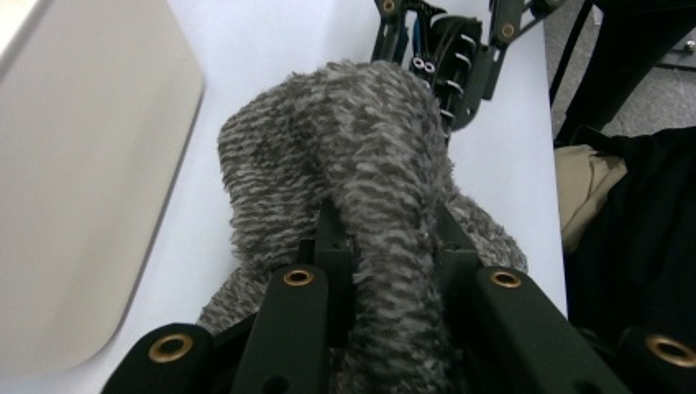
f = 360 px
Quick one: depth of pixel (137, 245)? Give it in cm. Use a full sentence.
The estimated depth of pixel (137, 245) from the camera is 23.5 cm.
Is it the case that pixel (558, 143) is closer to the camera than pixel (691, 158)? Answer yes or no.
No.
How much farther into the scene does pixel (586, 28) lie than pixel (196, 317)? Give it in cm. Use a full sentence.
With pixel (196, 317) set to zero depth, pixel (586, 28) sits at 98.2 cm.
Which of pixel (17, 297) and pixel (637, 168) is at the front, depth-wise? Use a full sentence.
Looking at pixel (17, 297) and pixel (637, 168), the camera sits closer to pixel (17, 297).
How far would I have to move to get from pixel (637, 168) to pixel (196, 317) in a straight line? Give it in cm. Use a full sentence.
The estimated distance from pixel (196, 317) to pixel (637, 168) is 41.5 cm.
